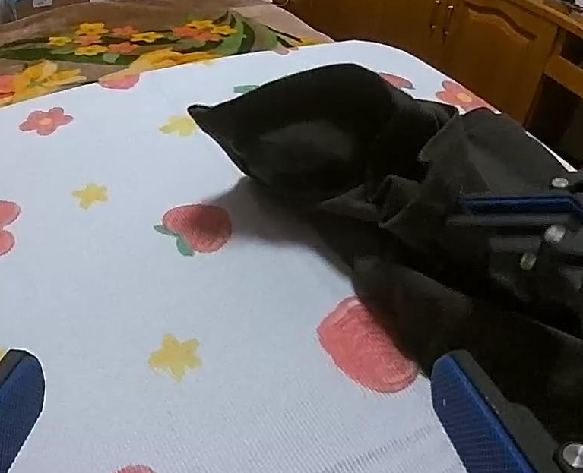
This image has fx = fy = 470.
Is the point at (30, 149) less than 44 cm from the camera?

yes

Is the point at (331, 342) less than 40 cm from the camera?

yes

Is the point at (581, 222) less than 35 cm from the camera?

yes

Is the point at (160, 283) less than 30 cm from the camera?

yes

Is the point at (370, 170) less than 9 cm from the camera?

no

